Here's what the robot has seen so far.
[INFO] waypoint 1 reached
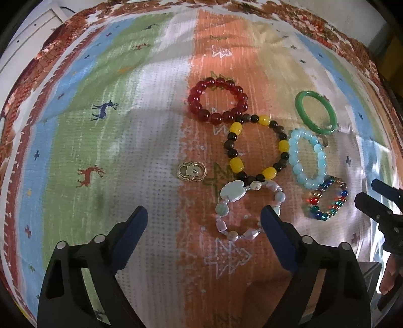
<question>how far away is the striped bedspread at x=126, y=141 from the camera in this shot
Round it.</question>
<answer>0.14 m</answer>
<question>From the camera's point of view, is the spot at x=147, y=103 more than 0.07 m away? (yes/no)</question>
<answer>yes</answer>
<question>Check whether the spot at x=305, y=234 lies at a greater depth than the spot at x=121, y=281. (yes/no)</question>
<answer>yes</answer>
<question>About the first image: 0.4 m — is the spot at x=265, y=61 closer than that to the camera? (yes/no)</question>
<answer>yes</answer>
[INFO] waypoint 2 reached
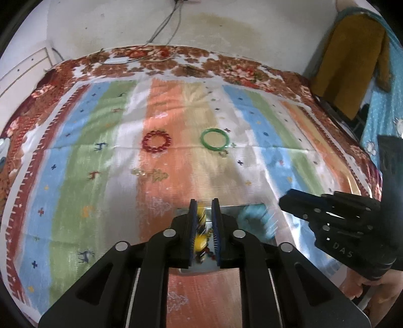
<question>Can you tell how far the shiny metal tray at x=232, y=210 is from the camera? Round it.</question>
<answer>0.22 m</answer>
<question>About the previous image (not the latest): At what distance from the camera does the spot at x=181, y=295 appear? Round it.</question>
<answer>0.10 m</answer>
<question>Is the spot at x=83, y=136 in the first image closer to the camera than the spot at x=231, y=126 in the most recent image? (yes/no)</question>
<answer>yes</answer>
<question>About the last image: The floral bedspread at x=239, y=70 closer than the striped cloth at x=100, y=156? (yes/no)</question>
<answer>no</answer>
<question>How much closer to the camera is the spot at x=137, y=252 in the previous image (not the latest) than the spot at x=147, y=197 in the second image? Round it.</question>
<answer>0.16 m</answer>
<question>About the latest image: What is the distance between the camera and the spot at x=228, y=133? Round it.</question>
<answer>0.43 m</answer>
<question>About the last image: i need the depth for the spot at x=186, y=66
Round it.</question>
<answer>0.69 m</answer>
